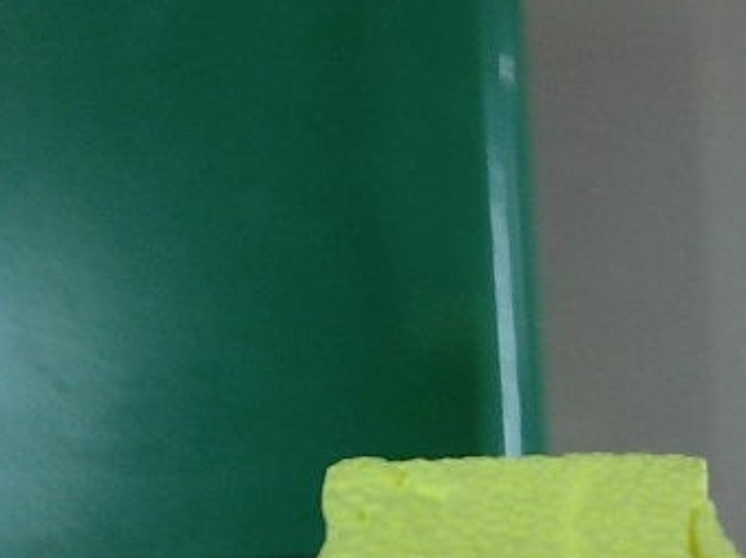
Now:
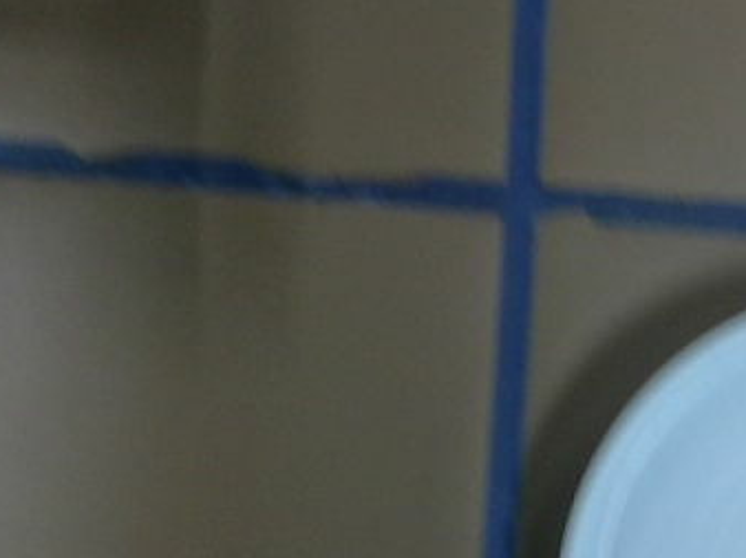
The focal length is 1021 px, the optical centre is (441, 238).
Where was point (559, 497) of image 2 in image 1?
out of view
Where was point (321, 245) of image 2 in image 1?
out of view
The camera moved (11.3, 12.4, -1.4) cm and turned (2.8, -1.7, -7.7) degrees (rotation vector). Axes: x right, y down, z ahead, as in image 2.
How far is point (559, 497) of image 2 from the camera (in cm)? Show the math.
Match in image 1: out of view, so can't triangulate
Depth by eye ≈ 31.0 cm
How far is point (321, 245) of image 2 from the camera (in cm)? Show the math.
Match in image 1: out of view, so can't triangulate
Depth by eye ≈ 30.7 cm
